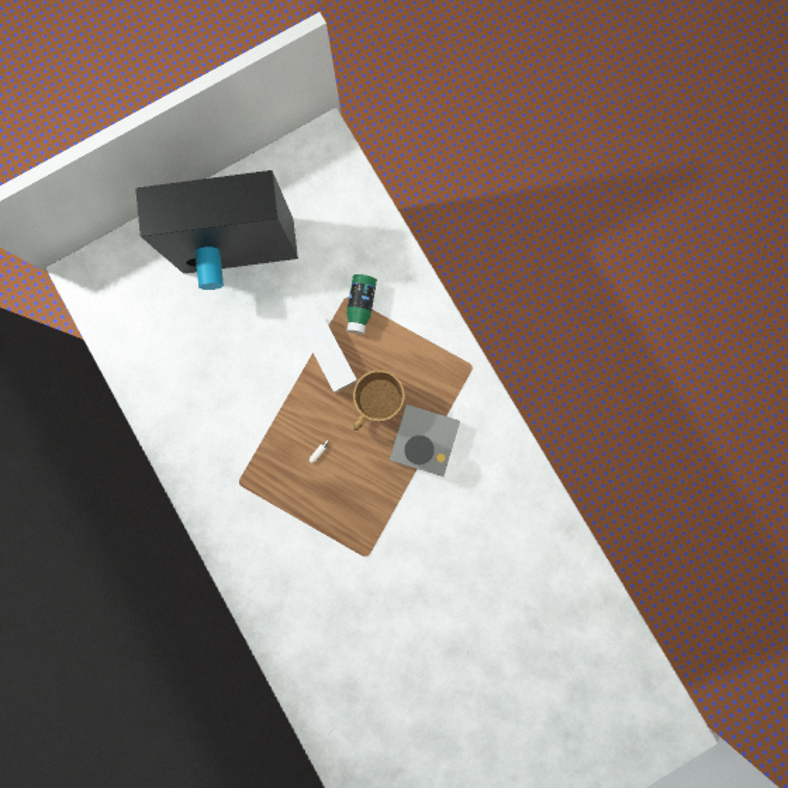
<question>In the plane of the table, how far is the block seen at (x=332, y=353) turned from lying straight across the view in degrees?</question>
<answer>62 degrees</answer>
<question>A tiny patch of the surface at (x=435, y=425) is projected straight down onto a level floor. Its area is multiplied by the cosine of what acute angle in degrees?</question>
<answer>0 degrees</answer>
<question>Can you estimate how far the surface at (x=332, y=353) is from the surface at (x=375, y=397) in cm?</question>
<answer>10 cm</answer>
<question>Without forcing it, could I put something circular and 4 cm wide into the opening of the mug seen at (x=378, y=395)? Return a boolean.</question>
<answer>true</answer>
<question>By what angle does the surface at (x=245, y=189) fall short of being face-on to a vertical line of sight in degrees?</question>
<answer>0 degrees</answer>
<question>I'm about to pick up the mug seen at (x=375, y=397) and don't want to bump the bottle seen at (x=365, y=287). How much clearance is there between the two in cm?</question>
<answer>8 cm</answer>
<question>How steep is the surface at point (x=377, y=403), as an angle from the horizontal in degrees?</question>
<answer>0 degrees</answer>
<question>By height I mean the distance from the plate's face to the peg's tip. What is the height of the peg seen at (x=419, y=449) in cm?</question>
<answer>5 cm</answer>
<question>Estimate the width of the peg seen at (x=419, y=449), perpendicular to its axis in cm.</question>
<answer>5 cm</answer>
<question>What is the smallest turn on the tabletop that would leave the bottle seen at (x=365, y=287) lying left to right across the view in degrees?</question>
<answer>81 degrees</answer>
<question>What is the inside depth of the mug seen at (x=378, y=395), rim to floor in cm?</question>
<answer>7 cm</answer>
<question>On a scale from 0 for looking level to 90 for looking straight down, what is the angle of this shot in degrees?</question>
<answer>84 degrees</answer>
